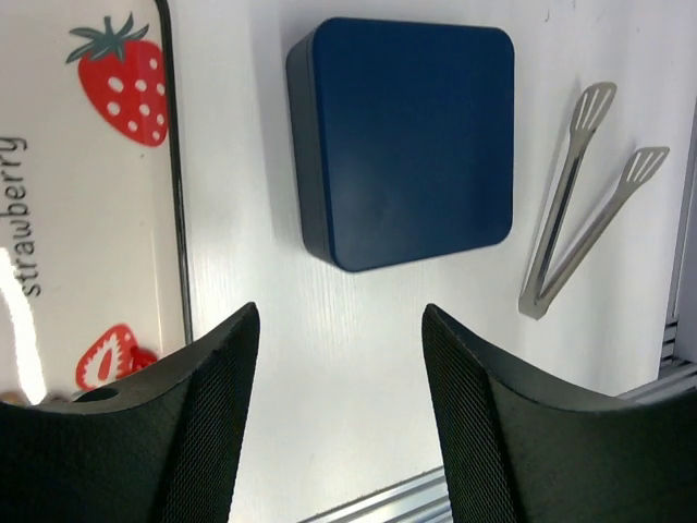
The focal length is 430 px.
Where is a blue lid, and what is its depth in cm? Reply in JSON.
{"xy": [415, 97], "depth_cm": 32.7}
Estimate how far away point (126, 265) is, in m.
0.320
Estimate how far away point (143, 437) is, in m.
0.063
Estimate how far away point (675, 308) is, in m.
0.685
